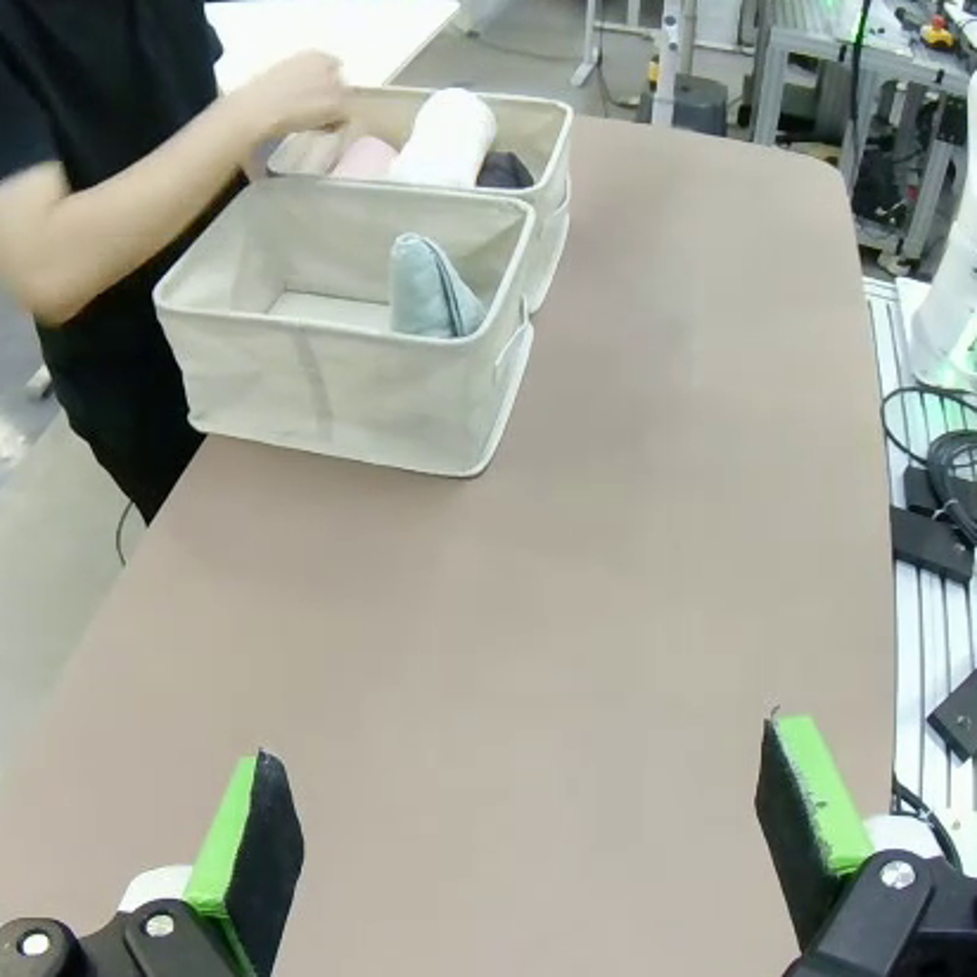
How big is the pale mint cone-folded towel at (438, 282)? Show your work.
Real size ≈ 6.7 cm
Edges: (438, 247), (438, 337)
Size in pixels = 337 − 247 = 90 px
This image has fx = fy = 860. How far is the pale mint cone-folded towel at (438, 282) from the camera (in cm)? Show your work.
Distance from the camera = focal length × real size ÷ size in pixels = 860 × 6.7 ÷ 90 = 64.0 cm
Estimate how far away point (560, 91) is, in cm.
324.9
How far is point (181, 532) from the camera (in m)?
0.675
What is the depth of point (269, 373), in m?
0.674
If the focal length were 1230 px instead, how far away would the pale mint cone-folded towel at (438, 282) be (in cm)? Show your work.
Distance from the camera = focal length × real size ÷ size in pixels = 1230 × 6.7 ÷ 90 = 91.6 cm
